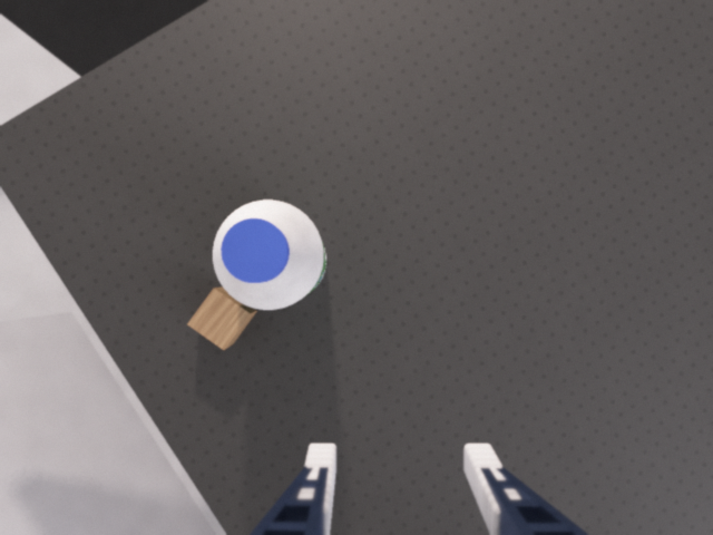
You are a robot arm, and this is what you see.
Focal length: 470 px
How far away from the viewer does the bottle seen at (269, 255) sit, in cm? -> 21.5 cm
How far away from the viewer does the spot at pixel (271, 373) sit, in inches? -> 14.5 in
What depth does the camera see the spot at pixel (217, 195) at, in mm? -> 368 mm
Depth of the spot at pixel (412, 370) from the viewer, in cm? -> 37.3 cm
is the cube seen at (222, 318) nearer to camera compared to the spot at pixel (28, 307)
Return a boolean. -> true
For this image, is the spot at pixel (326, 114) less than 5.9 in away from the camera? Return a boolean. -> false
